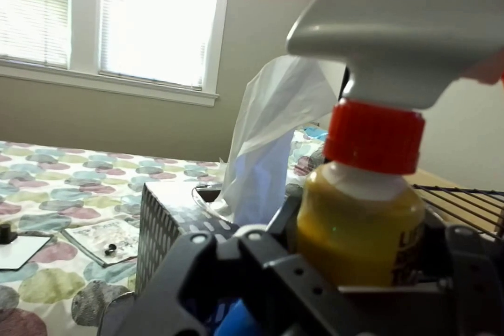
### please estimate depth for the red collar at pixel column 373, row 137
12 centimeters

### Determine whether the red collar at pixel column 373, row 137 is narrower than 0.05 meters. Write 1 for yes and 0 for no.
1

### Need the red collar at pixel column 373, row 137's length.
3 centimeters

